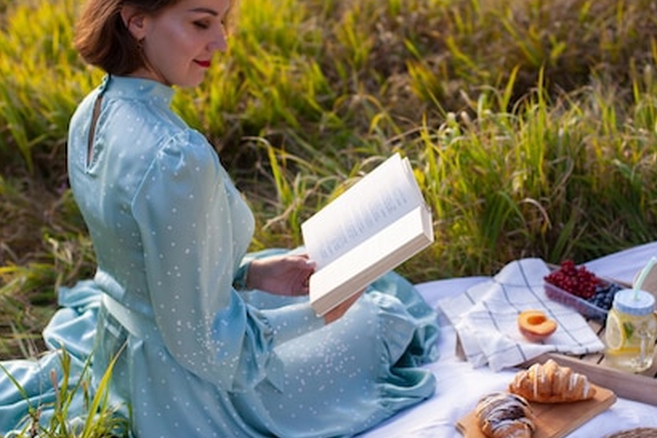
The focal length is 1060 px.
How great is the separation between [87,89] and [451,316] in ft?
6.90

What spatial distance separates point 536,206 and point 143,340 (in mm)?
1615

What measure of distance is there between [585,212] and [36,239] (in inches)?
86.3

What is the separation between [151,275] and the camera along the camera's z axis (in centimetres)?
258

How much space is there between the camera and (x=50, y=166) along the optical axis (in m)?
4.71

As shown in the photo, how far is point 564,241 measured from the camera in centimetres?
387

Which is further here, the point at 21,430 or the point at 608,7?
the point at 608,7

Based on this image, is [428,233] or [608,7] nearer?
[428,233]

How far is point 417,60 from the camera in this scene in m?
4.98

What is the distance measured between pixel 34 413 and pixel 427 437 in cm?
104

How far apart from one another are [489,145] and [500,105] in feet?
1.26

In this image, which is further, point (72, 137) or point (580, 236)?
point (580, 236)

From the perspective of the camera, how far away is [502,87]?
15.5 feet

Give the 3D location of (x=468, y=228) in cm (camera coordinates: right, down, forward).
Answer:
(51, 4, 388)

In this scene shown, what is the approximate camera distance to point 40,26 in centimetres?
547

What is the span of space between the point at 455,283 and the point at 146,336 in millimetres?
1289

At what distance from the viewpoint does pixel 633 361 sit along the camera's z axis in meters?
3.00

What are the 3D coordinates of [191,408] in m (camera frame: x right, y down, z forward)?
(-0.37, 0.51, 2.88)

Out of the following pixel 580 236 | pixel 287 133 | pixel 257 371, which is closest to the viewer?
pixel 257 371

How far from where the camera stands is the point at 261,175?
4.71 meters

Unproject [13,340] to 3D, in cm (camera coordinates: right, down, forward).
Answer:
(-108, 42, 367)

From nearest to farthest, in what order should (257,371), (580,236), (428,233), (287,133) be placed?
(428,233)
(257,371)
(580,236)
(287,133)

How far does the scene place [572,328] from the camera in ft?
10.6
